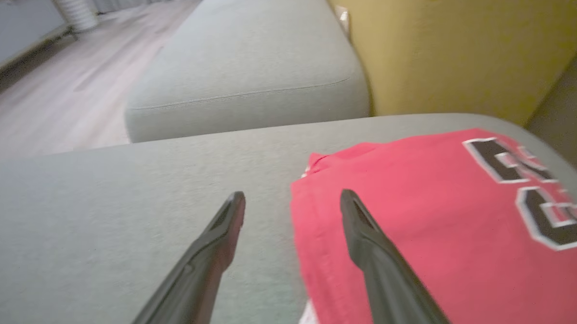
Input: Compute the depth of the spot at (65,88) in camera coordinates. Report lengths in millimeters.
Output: 1542 mm
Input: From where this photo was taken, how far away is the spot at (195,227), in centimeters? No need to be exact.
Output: 22 cm
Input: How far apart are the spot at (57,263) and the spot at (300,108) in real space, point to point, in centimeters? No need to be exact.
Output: 43 cm
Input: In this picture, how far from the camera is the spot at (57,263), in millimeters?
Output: 205 mm
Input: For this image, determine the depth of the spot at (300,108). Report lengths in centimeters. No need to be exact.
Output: 49 cm
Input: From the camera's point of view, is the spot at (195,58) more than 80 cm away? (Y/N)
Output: N
